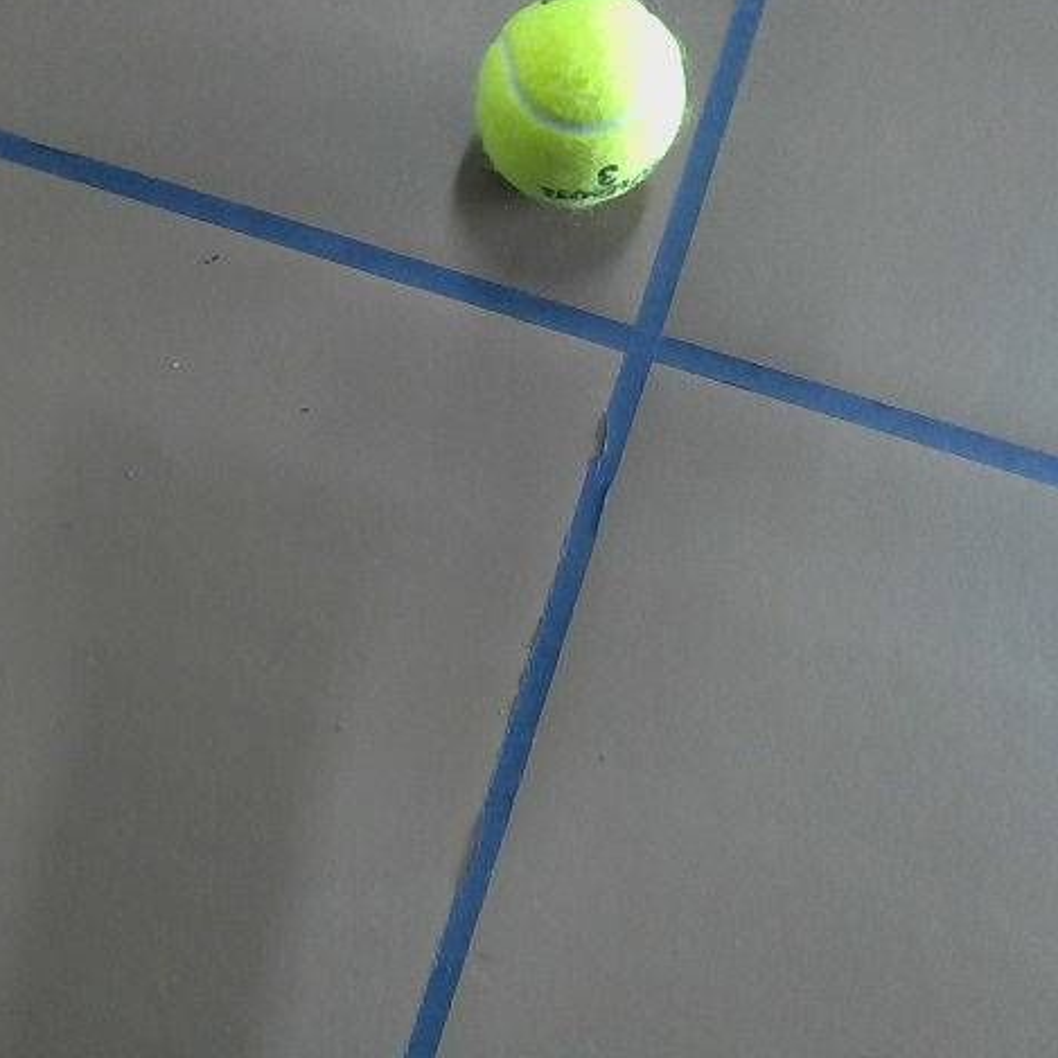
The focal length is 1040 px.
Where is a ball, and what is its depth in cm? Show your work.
Position in the image: (583, 75)
Endpoints: (477, 97), (684, 97)
Span in pixels = 684 - 477 = 207 px
Actual span: about 6.6 cm
Depth = focal length * actual span / span in pixels = 1040 * 6.6 / 207 = 33.2 cm
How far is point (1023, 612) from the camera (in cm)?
37.2
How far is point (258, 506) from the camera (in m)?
0.377
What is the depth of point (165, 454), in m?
0.378
